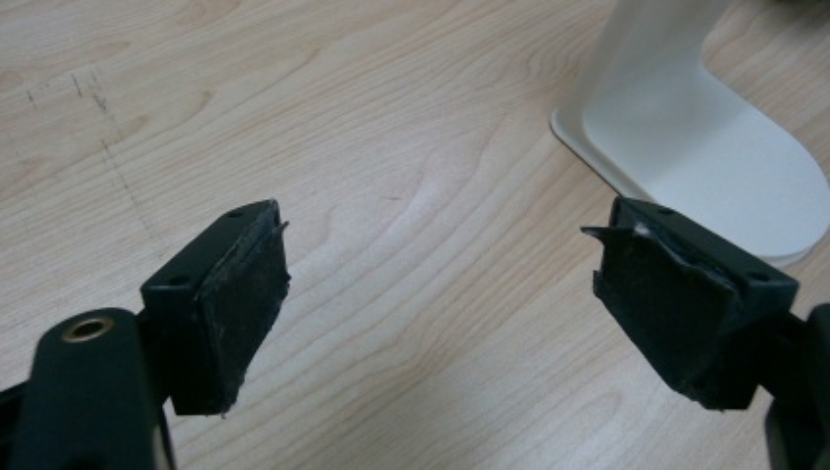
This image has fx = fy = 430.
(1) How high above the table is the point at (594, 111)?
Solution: 1.9 centimetres
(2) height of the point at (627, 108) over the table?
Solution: 1.6 centimetres
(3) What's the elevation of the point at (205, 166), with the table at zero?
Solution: 0.0 centimetres
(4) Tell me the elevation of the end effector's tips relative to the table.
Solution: 7.6 centimetres
